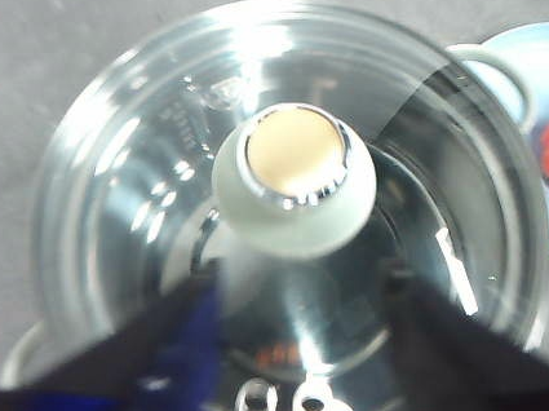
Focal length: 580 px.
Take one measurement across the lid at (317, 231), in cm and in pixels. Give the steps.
True size ≈ 23.6 cm
Opposite edges: (35, 231), (545, 231)
Size in the image = 545 - 35 = 510 px
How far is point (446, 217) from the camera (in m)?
0.31
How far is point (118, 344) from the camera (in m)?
0.09
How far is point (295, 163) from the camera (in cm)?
22.8
